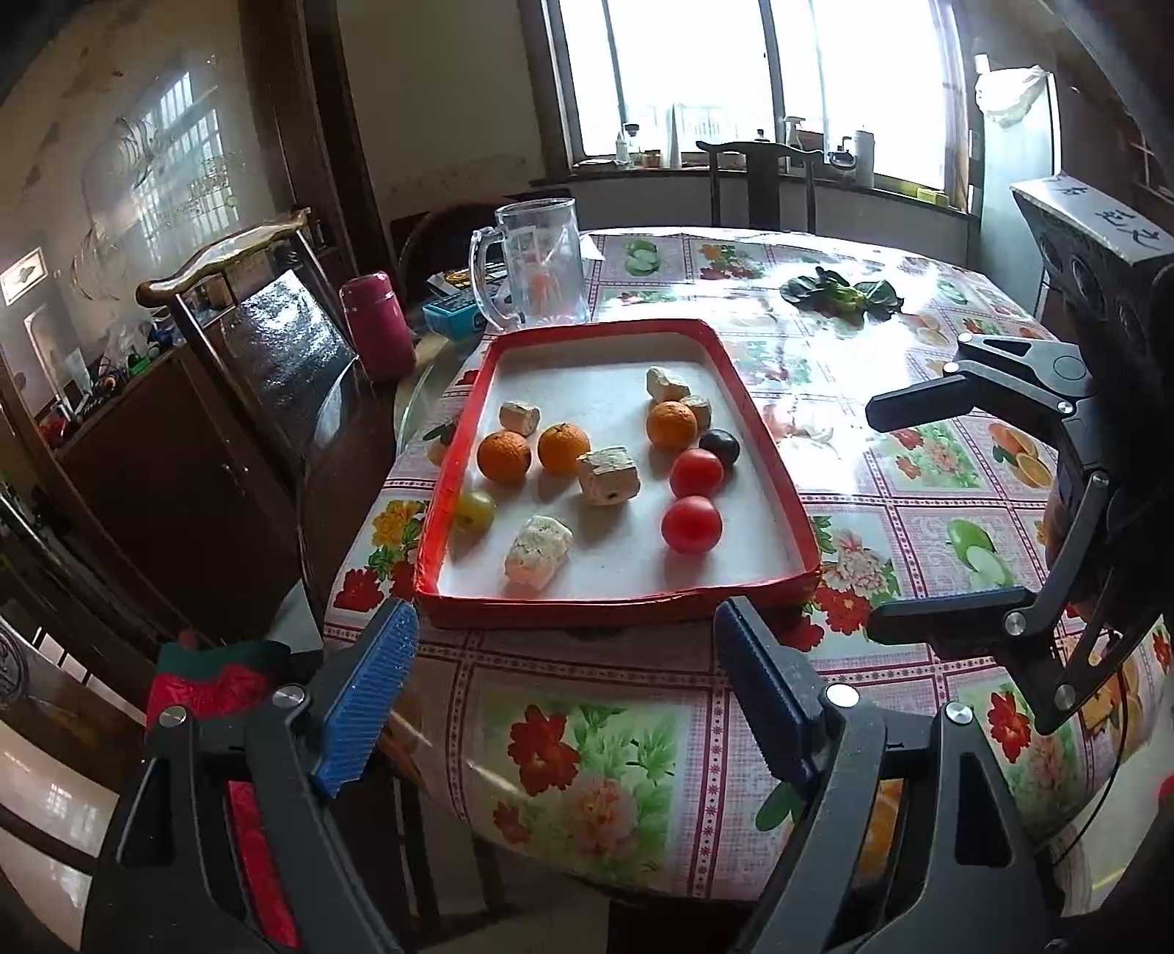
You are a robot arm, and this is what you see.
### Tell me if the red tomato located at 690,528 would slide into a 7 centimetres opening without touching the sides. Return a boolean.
True

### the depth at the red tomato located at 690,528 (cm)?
22.6 centimetres.

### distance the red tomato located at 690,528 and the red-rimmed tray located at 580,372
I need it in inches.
8.7 inches.

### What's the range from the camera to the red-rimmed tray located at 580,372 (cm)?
40.3 centimetres.

